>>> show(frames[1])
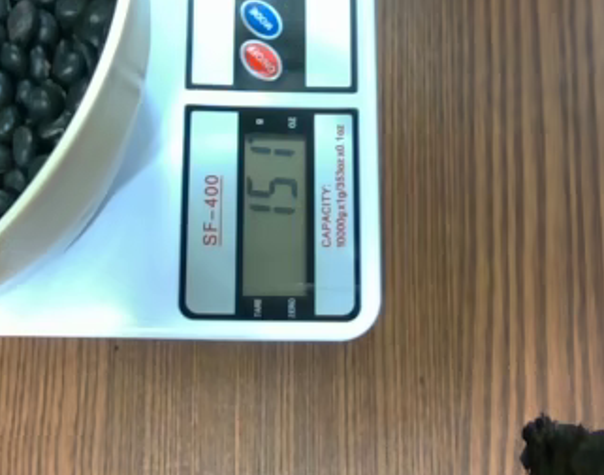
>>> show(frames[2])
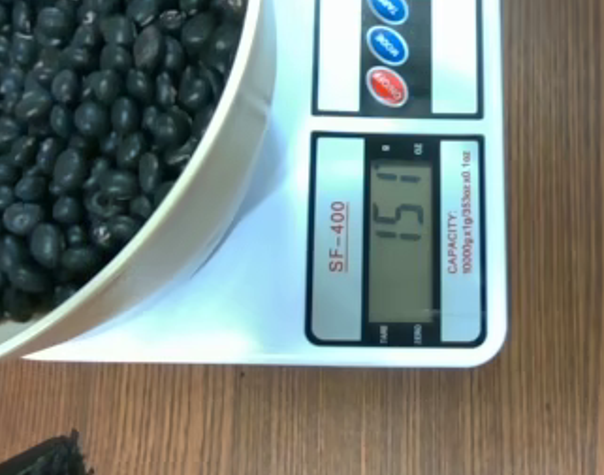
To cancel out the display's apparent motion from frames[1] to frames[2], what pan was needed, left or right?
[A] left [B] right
B

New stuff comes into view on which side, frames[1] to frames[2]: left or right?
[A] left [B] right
A

